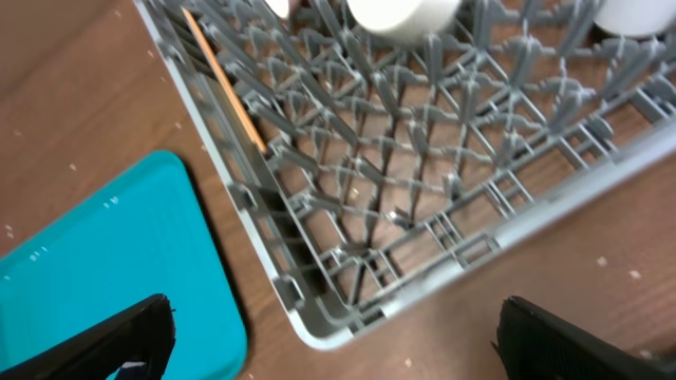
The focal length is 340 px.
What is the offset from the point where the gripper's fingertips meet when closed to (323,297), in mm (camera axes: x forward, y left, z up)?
(230, 10, -68)

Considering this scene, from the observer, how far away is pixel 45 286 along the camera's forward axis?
50.7 cm

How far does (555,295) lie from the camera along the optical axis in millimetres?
302

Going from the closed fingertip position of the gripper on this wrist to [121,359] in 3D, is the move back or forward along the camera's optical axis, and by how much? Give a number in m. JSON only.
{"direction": "back", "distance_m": 0.021}

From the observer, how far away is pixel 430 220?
33.3 centimetres

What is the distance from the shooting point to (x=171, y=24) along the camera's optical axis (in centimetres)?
41.6

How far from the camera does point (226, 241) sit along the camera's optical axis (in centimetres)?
42.0

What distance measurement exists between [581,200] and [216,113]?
13.21 inches

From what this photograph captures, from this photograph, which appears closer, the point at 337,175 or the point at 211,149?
the point at 211,149

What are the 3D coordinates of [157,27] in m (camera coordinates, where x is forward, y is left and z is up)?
(0.376, 0.196, 0.178)

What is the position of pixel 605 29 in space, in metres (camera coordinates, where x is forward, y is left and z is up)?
(0.289, -0.231, 0.136)

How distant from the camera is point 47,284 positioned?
50.6 cm

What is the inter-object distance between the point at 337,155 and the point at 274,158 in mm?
74

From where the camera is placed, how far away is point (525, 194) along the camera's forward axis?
0.310 meters

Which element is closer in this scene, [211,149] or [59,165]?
[211,149]

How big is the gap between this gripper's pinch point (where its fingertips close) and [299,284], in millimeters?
213

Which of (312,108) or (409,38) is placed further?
(312,108)

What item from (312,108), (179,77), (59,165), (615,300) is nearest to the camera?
(615,300)

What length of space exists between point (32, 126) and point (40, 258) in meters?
0.230

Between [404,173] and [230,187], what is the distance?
0.174 meters

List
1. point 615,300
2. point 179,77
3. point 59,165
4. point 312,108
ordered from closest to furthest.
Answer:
point 615,300, point 179,77, point 312,108, point 59,165

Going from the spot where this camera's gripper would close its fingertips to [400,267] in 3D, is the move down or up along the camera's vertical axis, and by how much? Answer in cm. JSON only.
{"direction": "down", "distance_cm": 4.4}

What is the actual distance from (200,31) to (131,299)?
36.8 centimetres

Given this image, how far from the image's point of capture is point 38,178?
552 millimetres

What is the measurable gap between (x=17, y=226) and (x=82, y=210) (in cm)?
16.2

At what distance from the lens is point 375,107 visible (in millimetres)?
377

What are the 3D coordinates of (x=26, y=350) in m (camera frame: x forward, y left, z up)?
(0.497, 0.450, -0.238)
